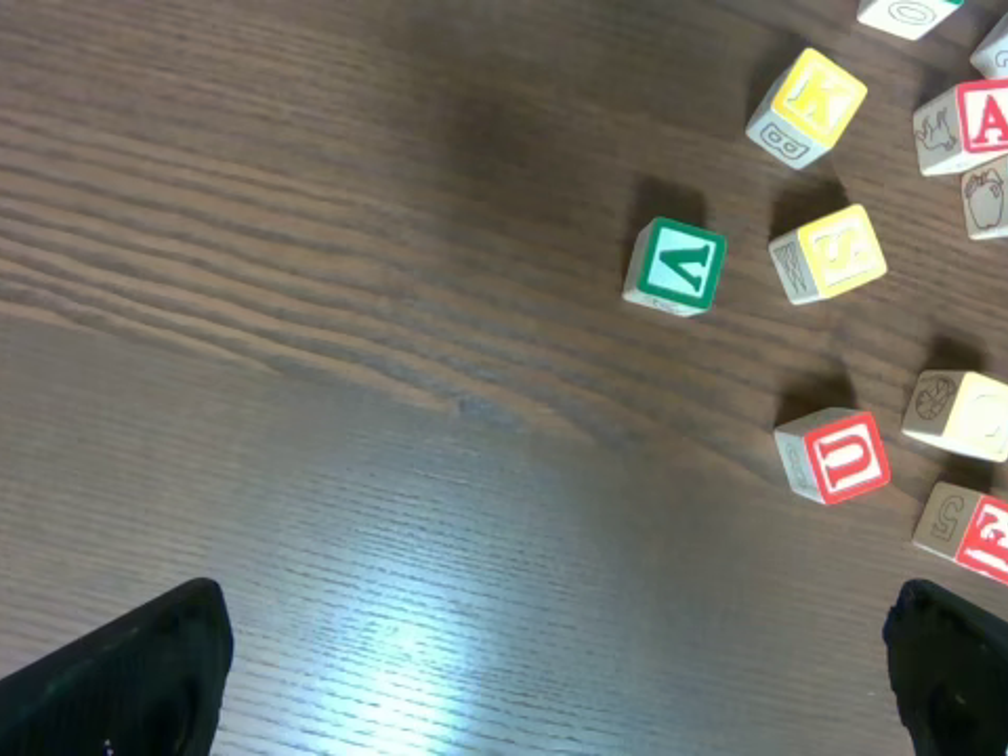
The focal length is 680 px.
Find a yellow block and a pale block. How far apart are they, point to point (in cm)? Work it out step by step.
Yellow block: at (822, 95), depth ≈ 26.6 cm
Pale block: at (677, 263), depth ≈ 26.3 cm
Offset across the image ≈ 8.8 cm
Depth offset = 26.6 - 26.3 = 0.3 cm
Total distance = √(offset across the image² + depth offset²) = √(8.8² + 0.3²) = 8.8 cm
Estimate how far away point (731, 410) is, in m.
0.297
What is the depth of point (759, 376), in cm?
29.7
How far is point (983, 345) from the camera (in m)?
0.305
